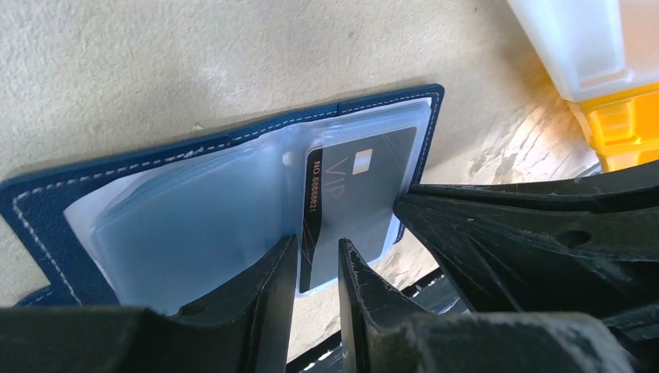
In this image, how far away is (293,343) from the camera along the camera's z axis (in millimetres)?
217

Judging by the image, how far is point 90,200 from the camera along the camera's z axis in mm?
94

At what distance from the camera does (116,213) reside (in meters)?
0.100

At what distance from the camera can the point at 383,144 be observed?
0.495 feet

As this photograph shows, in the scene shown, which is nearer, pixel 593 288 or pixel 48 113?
pixel 48 113

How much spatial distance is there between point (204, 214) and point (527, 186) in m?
0.130

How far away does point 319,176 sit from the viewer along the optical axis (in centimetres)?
14.0

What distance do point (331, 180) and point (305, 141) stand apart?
2.4 centimetres

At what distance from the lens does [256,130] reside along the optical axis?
11.5 cm

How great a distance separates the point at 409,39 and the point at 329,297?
0.501 feet

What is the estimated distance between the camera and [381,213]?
17.7 cm

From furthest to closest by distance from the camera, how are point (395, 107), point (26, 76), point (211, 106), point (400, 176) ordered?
point (400, 176) → point (395, 107) → point (211, 106) → point (26, 76)

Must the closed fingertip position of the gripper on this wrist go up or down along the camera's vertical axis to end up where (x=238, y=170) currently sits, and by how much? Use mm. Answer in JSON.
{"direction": "up", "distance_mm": 31}

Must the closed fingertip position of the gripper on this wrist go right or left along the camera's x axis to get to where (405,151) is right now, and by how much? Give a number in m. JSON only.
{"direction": "right", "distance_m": 0.042}

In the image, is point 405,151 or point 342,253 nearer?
point 342,253

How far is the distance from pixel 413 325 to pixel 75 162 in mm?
99

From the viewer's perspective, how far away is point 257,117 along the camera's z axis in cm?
11.4

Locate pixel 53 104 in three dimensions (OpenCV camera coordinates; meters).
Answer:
(-0.069, -0.021, 0.080)

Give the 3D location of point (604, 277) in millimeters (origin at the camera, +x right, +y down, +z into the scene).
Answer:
(88, 29, 108)

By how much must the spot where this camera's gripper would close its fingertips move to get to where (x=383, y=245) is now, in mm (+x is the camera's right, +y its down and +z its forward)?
(37, 9, 49)

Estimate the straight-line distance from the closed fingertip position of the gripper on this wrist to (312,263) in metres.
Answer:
0.025

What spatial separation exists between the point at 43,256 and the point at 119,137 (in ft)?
0.135

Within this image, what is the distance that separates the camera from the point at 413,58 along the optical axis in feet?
0.463

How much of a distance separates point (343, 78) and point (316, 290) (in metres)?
0.116

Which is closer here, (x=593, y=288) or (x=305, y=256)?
(x=593, y=288)

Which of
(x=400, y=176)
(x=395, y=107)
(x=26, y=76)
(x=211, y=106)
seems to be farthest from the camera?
(x=400, y=176)

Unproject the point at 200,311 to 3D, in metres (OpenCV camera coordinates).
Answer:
(-0.028, 0.026, 0.070)
